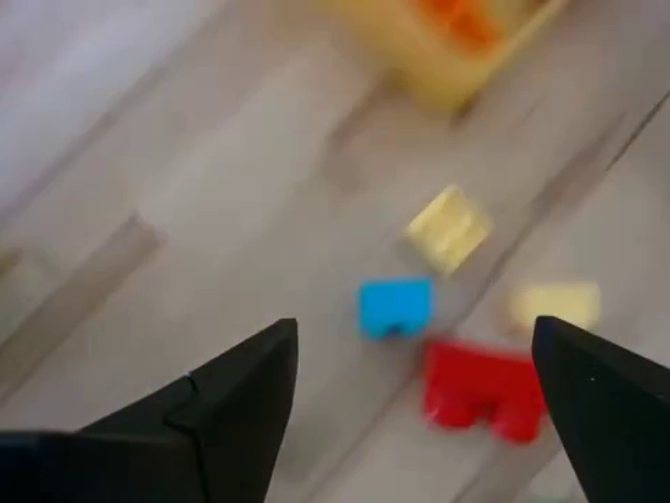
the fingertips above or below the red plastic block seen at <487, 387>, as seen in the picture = Above.
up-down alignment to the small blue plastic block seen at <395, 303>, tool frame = 35 mm down.
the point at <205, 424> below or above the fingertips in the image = Below.
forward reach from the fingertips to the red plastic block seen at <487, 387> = 74 mm.
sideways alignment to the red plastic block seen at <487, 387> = 39 mm to the right.
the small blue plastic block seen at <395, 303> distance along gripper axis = 90 mm.
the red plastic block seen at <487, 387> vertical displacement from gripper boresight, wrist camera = 69 mm down.
